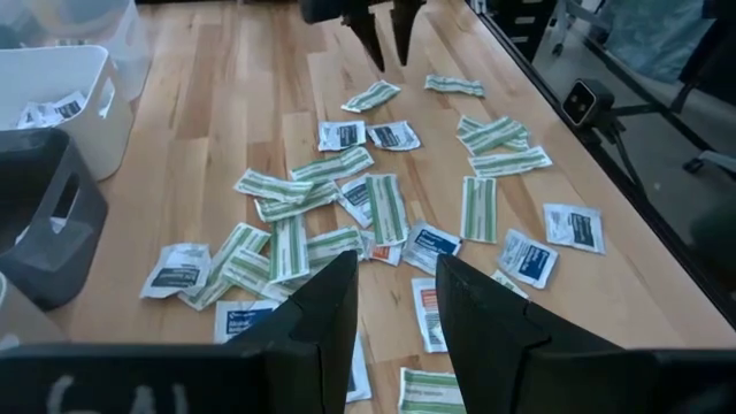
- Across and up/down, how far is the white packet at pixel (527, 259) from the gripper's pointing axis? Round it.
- right: 14cm and down: 11cm
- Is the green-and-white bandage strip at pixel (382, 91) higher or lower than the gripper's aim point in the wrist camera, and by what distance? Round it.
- up: 3cm
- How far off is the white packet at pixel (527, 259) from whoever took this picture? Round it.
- approximately 35cm
